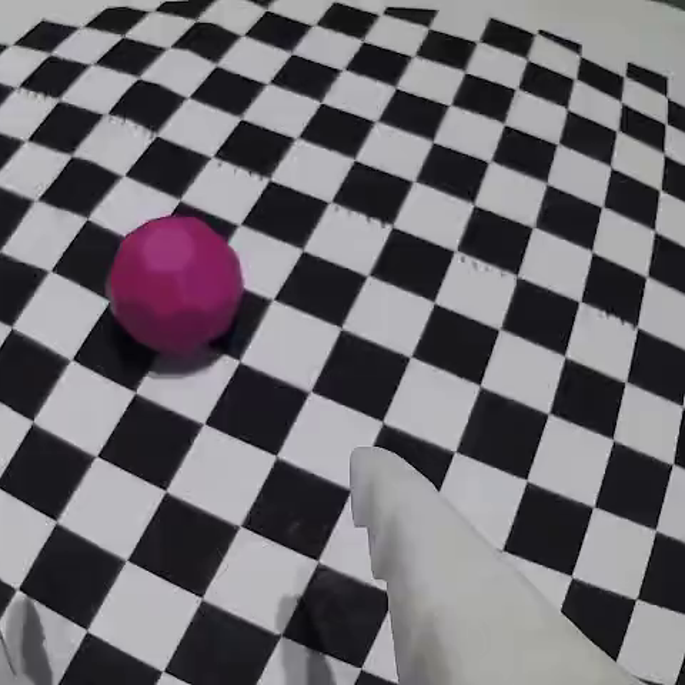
[INFO] the small magenta-pink faceted ball at (x=176, y=288) depth value (cm): 18
[INFO] the small magenta-pink faceted ball at (x=176, y=288) - width (cm): 3
